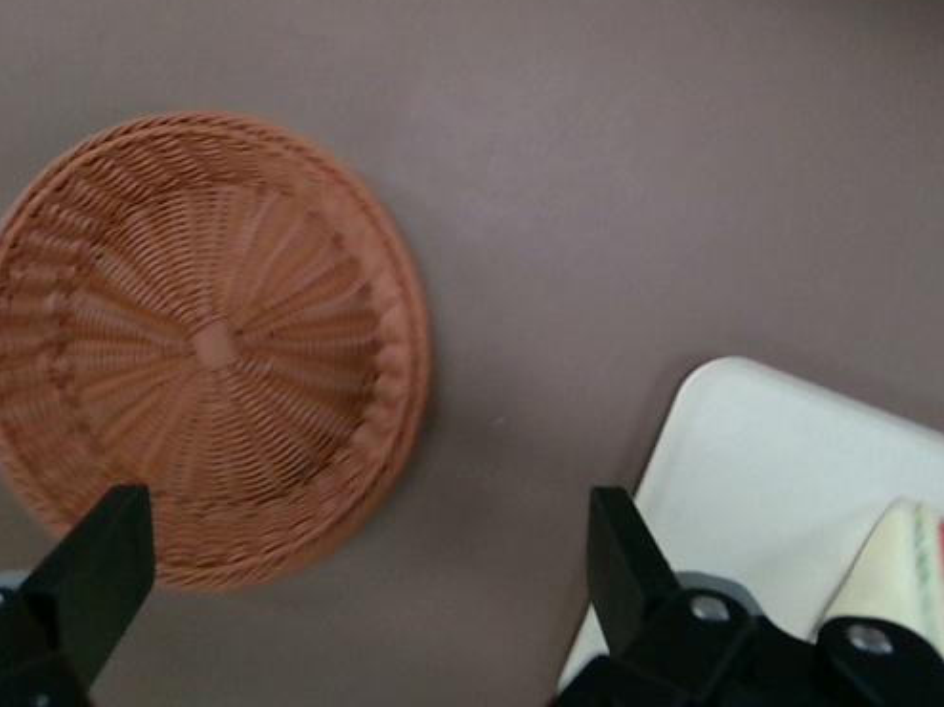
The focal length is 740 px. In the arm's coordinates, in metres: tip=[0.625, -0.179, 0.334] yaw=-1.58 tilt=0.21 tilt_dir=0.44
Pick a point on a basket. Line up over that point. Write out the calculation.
Basket: at (199, 323)
Spot straight below the gripper: (456, 347)
Error right in the image ≈ -0.171 m
Error up in the image ≈ 0.016 m
Image right, in the arm's axes = (cos(yaw), sin(yaw)) = (cos(-1.58), sin(-1.58)) = (-0.009, -1.000)
Image up, in the arm's axes = (-sin(yaw), cos(yaw)) = (1.000, -0.009)
Move = error right · image right + error up · image up = -0.171 · (-0.009, -1.000) + 0.016 · (1.000, -0.009) = (0.018, 0.171) m
Goal = tip + move = (0.625, -0.179) + (0.018, 0.171) = (0.643, -0.008) m
Distance to move = √(0.018² + 0.171²) = 0.172 m
Lined up to begin with (within 0.02 m)? 0.172 ≥ 0.02, so no
